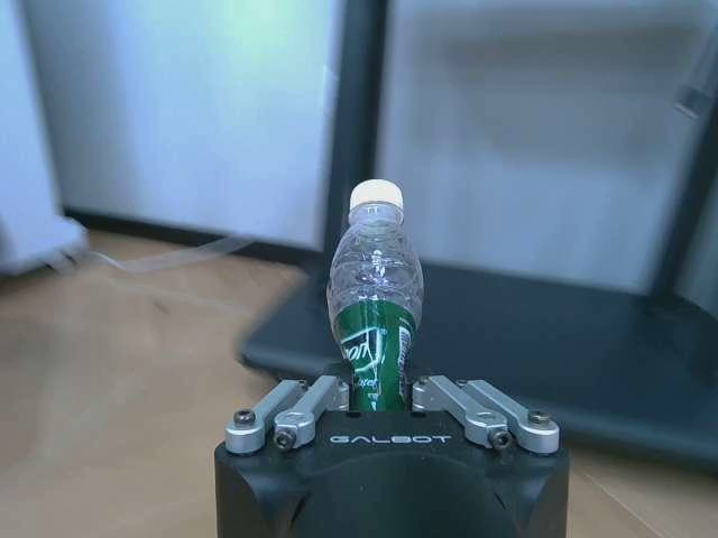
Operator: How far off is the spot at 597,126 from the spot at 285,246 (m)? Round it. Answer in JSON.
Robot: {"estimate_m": 0.68}
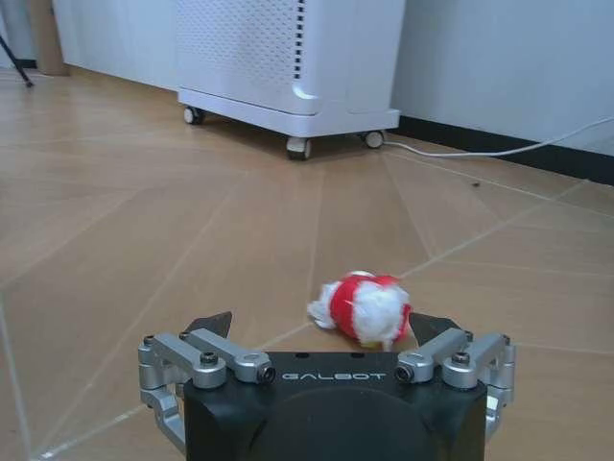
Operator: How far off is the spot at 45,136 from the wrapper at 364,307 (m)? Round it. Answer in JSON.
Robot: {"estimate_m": 0.92}
